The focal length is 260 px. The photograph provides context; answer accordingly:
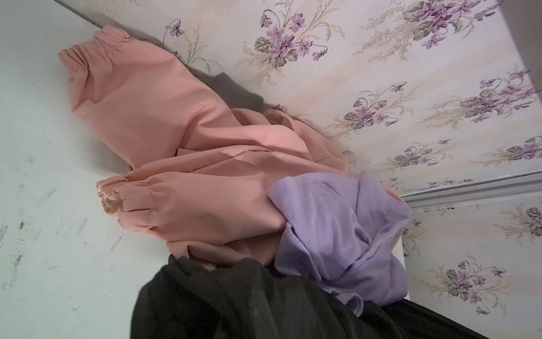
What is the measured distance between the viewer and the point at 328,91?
46.2 centimetres

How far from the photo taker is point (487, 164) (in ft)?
2.156

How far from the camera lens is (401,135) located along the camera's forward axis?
1.888 ft

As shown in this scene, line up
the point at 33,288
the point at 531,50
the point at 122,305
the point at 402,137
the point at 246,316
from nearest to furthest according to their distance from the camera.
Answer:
the point at 246,316 < the point at 33,288 < the point at 122,305 < the point at 531,50 < the point at 402,137

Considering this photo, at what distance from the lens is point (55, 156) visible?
24.2cm

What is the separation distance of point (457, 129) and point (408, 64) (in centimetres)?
22.5

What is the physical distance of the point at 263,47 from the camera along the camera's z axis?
37.7cm

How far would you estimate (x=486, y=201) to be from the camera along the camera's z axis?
0.735 metres

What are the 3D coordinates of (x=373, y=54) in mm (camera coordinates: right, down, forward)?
(151, -162, 400)

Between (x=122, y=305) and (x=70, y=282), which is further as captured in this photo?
(x=122, y=305)

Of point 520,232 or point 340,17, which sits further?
point 520,232

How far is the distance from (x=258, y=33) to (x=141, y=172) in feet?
0.788

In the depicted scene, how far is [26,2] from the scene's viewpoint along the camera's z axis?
25.0cm

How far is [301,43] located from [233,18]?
103mm

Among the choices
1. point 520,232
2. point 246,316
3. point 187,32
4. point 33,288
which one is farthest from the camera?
point 520,232

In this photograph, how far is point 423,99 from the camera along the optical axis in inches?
19.00

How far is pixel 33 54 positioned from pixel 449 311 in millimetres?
969

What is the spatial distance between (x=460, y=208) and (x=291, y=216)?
738 mm

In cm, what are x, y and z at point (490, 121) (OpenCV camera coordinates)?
(41.1, -8.7, 52.9)

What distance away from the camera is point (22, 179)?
0.724ft

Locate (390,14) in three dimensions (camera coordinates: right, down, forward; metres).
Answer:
(0.153, -0.189, 0.347)

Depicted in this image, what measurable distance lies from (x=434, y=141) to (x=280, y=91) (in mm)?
370

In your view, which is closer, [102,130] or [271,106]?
[102,130]
